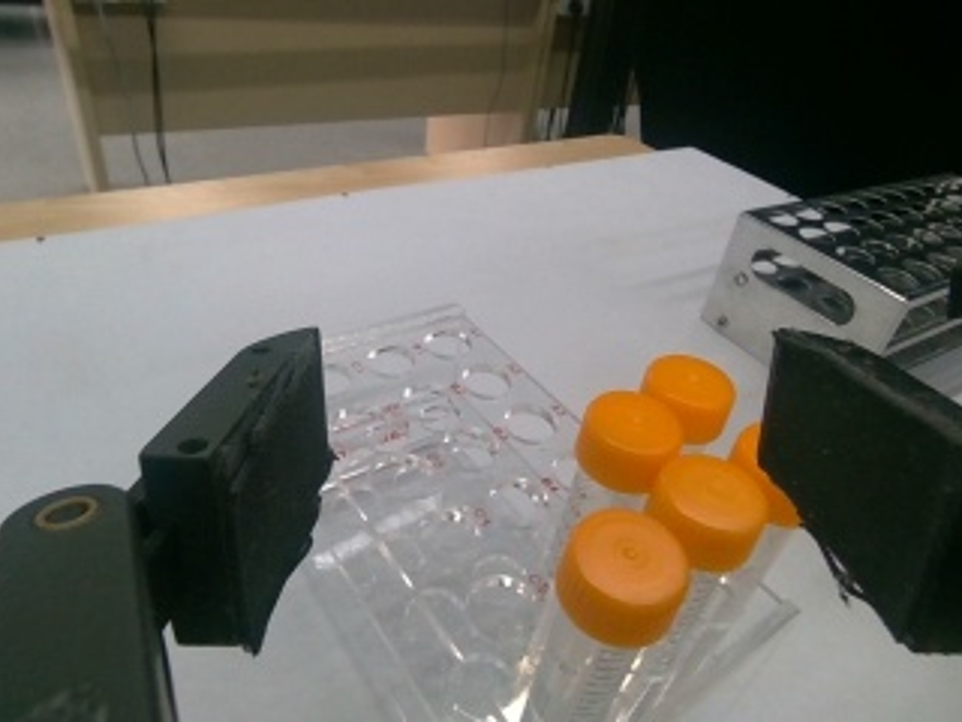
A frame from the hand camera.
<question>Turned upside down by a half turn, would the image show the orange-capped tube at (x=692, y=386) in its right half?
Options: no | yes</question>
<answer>no</answer>
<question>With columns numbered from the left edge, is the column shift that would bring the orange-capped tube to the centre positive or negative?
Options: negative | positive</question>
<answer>negative</answer>
